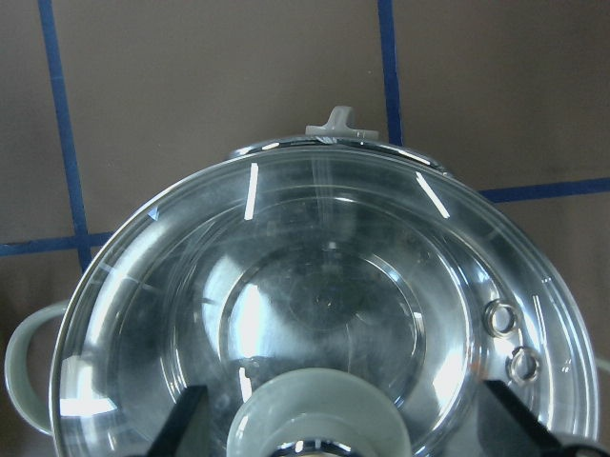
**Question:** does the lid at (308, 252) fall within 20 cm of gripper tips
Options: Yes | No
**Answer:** Yes

